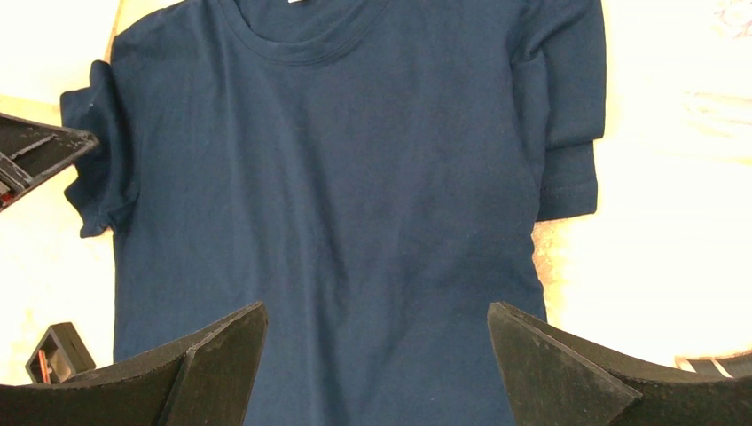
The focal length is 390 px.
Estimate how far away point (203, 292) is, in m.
0.36
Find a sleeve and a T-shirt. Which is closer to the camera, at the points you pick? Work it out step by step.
Sleeve: at (100, 193), depth ≈ 41.9 cm
T-shirt: at (335, 161), depth ≈ 31.1 cm
Depths: 31.1 < 41.9
Closer: T-shirt
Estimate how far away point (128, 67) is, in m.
0.42
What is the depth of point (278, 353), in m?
0.32
